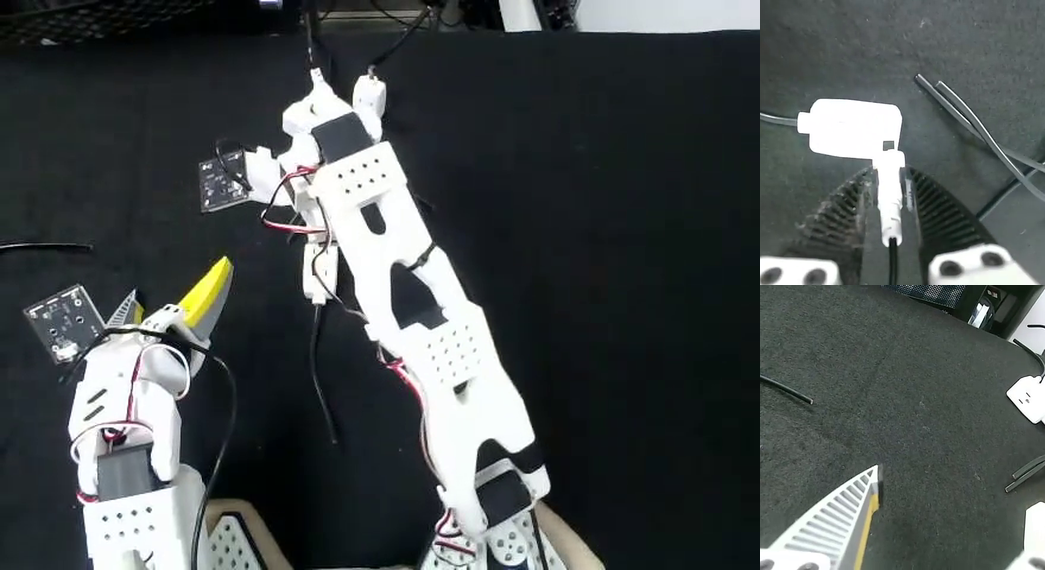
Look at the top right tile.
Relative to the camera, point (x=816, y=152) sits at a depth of 15.7 centimeters.
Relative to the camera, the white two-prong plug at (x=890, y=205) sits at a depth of 12.4 centimeters.
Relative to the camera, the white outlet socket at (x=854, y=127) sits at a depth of 15.1 centimeters.
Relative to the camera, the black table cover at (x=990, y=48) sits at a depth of 15.9 centimeters.
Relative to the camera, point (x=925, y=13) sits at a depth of 14.6 centimeters.
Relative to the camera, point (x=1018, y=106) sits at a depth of 17.7 centimeters.
